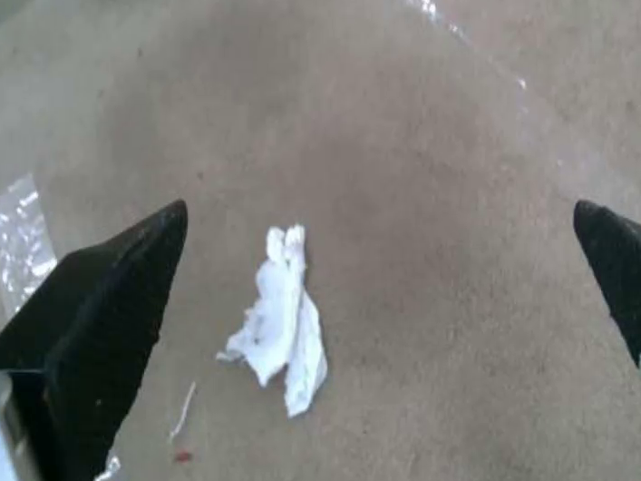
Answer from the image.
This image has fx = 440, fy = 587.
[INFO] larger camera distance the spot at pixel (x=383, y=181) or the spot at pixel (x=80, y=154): the spot at pixel (x=80, y=154)
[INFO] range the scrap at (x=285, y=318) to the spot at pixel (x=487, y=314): 5.9 in
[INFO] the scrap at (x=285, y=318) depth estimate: 13.1 in
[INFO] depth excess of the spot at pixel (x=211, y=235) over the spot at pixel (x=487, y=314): 2.4 in
